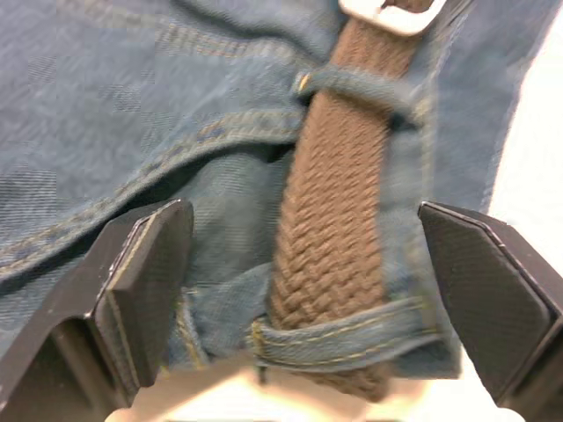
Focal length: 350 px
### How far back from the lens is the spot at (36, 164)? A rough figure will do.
about 0.11 m

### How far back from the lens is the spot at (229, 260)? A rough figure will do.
about 0.10 m

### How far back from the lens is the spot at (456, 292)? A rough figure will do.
about 0.08 m

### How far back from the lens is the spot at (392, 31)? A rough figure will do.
about 0.14 m

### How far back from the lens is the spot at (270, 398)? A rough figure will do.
about 0.11 m

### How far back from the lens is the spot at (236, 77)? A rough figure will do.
about 0.13 m

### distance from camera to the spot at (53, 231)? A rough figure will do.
about 0.10 m

